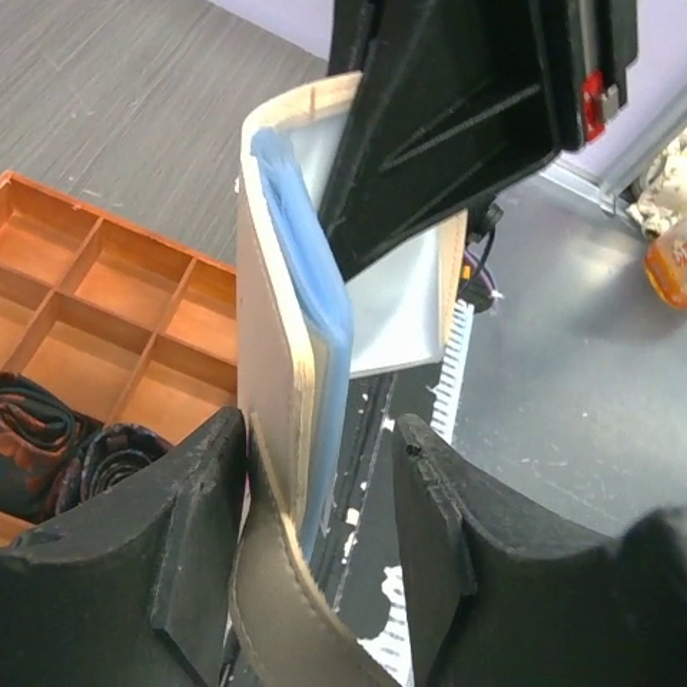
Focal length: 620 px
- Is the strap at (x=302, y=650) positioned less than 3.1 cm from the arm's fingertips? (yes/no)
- no
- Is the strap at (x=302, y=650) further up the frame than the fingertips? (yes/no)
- no
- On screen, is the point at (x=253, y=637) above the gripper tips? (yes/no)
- no
